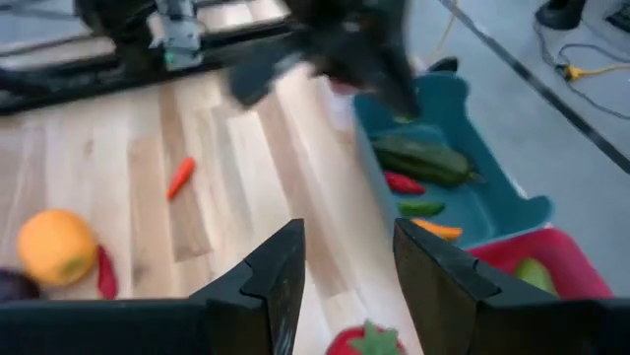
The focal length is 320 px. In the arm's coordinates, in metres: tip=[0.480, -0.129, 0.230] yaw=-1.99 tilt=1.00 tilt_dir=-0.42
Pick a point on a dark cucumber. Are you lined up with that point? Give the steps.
Dark cucumber: pixel (423, 157)
Where the gripper would land if lowered straight down: (333, 337)
Gap right in the image ≈ 0.106 m
Gap up in the image ≈ 0.189 m
Image right, in the arm's axes = (cos(yaw), sin(yaw)) = (cos(-1.99), sin(-1.99)) = (-0.407, -0.913)
Image up, in the arm's axes = (-sin(yaw), cos(yaw)) = (0.913, -0.407)
Move = gap right · image right + gap up · image up = 0.106 · (-0.407, -0.913) + 0.189 · (0.913, -0.407) = (0.129, -0.174) m
Target = tip + move = (0.480, -0.129) + (0.129, -0.174) = (0.609, -0.303) m
Length of the move = √(0.129² + (-0.174)²) = 0.217 m
Lined up (within 0.02 m)? 0.217 ≥ 0.02, so no
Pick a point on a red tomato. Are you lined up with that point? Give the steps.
Red tomato: pixel (364, 339)
Where the gripper would land if lowered straight down: (333, 337)
Gap right in the image ≈ 0.023 m
Gap up in the image ≈ -0.004 m
Image right, in the arm's axes = (cos(yaw), sin(yaw)) = (cos(-1.99), sin(-1.99)) = (-0.407, -0.913)
Image up, in the arm's axes = (-sin(yaw), cos(yaw)) = (0.913, -0.407)
Move = gap right · image right + gap up · image up = 0.023 · (-0.407, -0.913) + (-0.004) · (0.913, -0.407) = (-0.013, -0.019) m
Target = tip + move = (0.480, -0.129) + (-0.013, -0.019) = (0.467, -0.148) m
Length of the move = √((-0.013)² + (-0.019)²) = 0.023 m
Lined up (within 0.02 m)? 0.023 ≥ 0.02, so no
